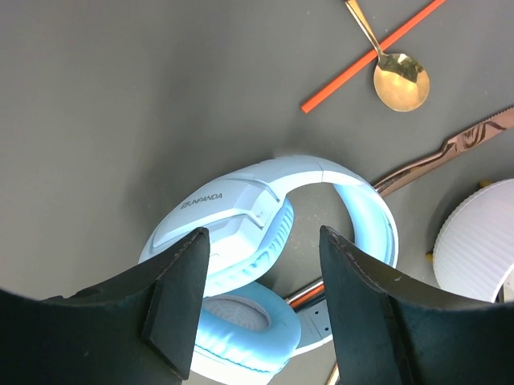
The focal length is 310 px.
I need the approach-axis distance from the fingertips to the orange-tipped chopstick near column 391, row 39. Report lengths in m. 0.170 metres
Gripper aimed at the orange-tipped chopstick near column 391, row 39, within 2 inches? no
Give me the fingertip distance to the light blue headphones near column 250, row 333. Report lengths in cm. 12.8 centimetres
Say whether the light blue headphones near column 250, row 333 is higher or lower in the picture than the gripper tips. lower
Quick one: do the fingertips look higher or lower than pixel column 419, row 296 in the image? higher
